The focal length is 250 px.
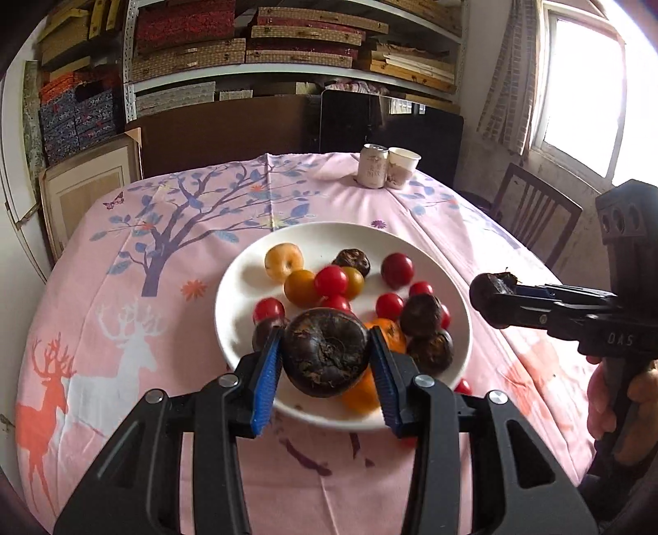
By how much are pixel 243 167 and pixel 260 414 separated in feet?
1.92

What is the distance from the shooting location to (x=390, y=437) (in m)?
0.17

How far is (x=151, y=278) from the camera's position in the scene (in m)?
0.27

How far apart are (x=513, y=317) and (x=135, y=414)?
188 millimetres

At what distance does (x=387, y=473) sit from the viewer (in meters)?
0.15

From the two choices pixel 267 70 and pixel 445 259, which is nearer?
pixel 445 259

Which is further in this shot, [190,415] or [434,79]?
[434,79]

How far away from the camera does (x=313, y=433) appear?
0.17m

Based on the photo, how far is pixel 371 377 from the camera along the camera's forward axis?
171 mm

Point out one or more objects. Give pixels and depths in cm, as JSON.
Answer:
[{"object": "white plate", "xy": [243, 296], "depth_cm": 25.1}, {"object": "pink tablecloth", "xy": [173, 255], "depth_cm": 30.8}, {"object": "dark fruit", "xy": [325, 354], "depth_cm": 10.3}]

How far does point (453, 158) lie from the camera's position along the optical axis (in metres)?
1.37

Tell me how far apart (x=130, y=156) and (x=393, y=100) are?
130.5cm

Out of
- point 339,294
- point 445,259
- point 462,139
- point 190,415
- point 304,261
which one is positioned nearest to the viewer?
point 190,415

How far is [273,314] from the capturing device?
0.686ft

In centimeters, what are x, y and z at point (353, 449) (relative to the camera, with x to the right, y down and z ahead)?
(2.2, 14.1, 16.4)

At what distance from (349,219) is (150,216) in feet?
1.21

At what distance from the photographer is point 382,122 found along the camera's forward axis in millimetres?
1125

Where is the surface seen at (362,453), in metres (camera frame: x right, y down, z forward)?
(0.029, 0.145, 0.161)
